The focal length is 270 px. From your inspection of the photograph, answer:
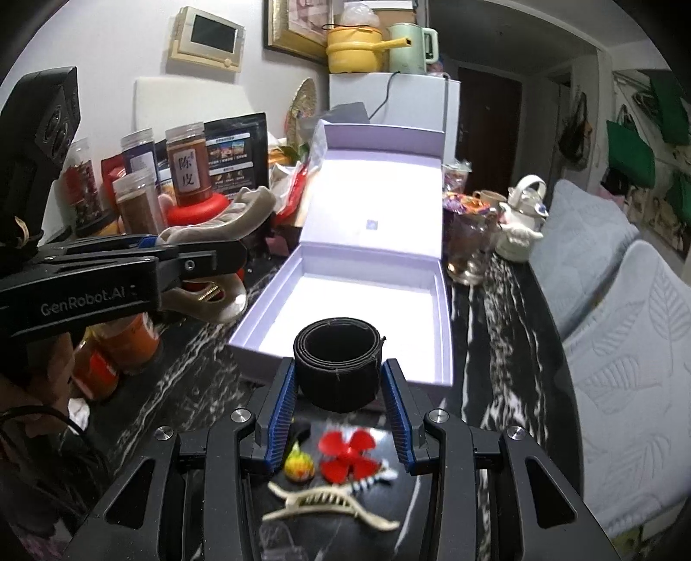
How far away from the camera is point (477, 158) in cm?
297.2

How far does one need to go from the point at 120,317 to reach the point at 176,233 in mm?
61

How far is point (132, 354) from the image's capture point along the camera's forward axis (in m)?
0.253

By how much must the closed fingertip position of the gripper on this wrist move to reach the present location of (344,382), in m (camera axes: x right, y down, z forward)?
(0.001, -0.002, -0.028)

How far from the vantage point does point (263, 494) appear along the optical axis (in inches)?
7.12

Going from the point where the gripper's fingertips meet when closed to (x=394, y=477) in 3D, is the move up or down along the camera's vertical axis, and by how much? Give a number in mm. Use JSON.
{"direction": "down", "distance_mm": 129}

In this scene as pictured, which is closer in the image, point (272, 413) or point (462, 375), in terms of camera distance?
point (272, 413)

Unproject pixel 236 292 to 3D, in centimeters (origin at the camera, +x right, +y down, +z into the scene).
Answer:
(-5.9, -0.1, 14.4)

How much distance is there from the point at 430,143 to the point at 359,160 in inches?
5.55

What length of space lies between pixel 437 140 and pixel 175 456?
0.532m

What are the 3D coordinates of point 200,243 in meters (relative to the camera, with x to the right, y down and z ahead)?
(-0.070, -0.026, 0.119)

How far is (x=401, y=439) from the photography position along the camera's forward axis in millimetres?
74

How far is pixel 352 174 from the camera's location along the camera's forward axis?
0.444m

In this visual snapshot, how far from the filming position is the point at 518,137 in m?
2.482

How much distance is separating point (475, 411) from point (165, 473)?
289 mm

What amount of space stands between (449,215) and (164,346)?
1.707ft

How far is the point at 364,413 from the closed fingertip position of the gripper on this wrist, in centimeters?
15.2

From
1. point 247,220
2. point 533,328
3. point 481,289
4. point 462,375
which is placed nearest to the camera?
point 247,220

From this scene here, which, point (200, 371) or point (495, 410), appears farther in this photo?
point (200, 371)

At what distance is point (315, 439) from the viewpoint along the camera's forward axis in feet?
0.753

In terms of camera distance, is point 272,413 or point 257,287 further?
point 257,287

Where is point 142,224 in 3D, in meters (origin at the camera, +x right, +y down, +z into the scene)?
(-0.252, -0.089, 0.261)

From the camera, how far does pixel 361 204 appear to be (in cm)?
42.2

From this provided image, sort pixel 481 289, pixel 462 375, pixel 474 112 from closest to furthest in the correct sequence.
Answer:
pixel 462 375 < pixel 481 289 < pixel 474 112

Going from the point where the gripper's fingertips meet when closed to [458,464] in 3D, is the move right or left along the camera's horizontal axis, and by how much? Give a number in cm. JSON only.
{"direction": "right", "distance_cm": 3.0}

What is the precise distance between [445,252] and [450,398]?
0.323m

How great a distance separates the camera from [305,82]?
518mm
